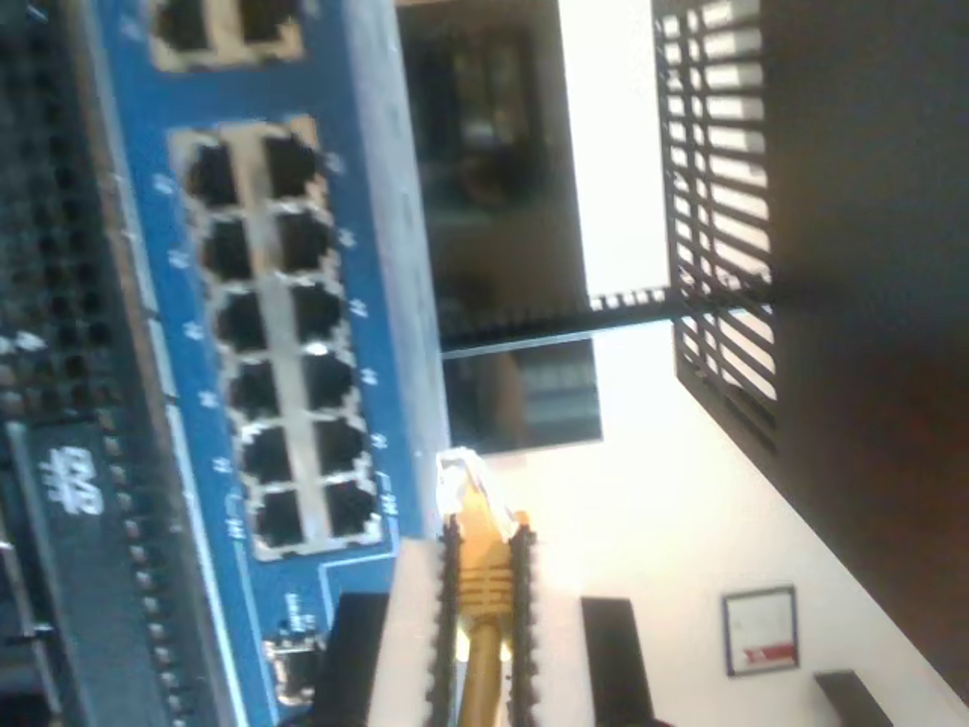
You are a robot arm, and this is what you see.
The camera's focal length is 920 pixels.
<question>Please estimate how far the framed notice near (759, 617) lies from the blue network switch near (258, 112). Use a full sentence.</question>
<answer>A straight line from the framed notice near (759, 617) to the blue network switch near (258, 112) would be 12.4 ft long.</answer>
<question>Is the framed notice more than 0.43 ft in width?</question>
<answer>yes</answer>
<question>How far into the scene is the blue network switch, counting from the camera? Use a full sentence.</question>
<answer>The blue network switch sits 0.6 ft from the camera.</answer>
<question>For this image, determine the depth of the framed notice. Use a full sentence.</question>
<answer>The framed notice has a depth from the camera of 12.0 ft.</answer>
